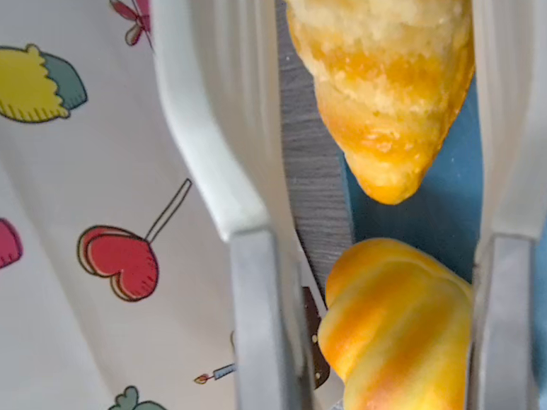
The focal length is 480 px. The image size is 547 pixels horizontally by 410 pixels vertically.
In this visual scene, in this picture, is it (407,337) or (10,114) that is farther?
(10,114)

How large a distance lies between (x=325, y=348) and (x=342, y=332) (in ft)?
0.054

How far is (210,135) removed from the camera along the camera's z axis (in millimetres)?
73

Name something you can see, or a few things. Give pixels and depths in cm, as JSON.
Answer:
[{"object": "croissant", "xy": [380, 15], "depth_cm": 12.2}]

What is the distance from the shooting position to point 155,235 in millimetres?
203

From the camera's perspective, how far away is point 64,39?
0.206 meters

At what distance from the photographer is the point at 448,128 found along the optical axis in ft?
0.505

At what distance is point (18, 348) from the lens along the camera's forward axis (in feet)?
0.554

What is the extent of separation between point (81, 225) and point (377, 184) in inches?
4.06

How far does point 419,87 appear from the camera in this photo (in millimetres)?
133

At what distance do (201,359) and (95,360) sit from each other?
38mm

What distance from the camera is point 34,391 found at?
0.552 ft

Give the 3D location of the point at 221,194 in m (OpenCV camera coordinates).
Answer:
(-0.007, -0.001, 0.073)

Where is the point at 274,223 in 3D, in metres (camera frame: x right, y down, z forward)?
(0.001, 0.003, 0.070)

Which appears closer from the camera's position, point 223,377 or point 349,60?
point 349,60

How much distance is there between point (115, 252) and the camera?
0.192 metres

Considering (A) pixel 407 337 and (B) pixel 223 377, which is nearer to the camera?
(A) pixel 407 337

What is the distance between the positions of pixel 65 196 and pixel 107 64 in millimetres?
53
